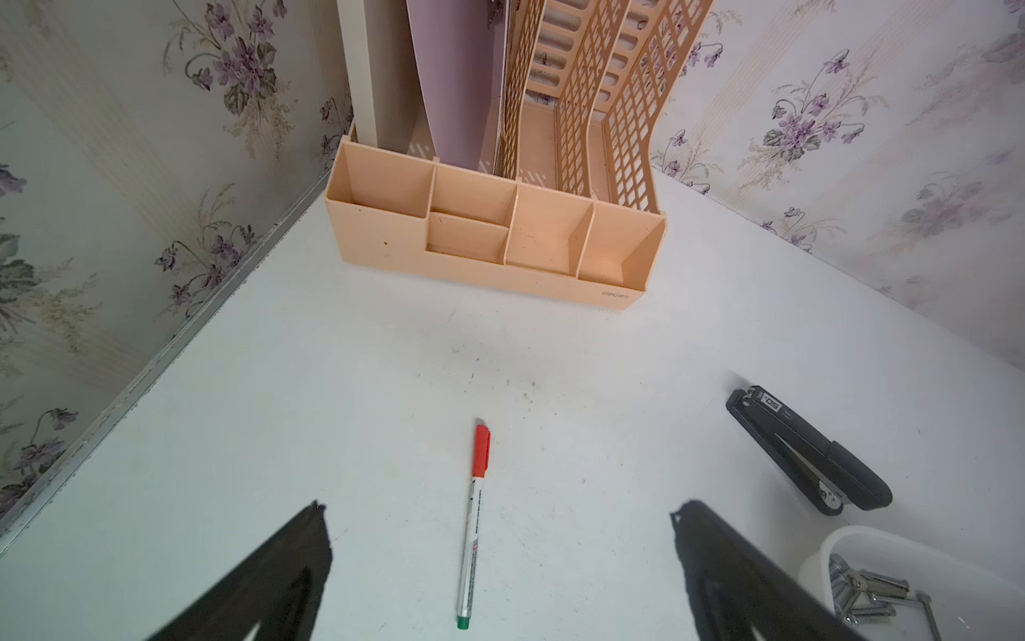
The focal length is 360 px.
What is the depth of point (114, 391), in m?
0.310
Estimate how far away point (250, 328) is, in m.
0.331
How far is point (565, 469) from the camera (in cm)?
34.6
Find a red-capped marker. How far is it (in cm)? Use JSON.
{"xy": [482, 450], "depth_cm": 32.7}
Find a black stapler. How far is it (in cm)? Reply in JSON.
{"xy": [827, 473], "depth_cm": 37.3}
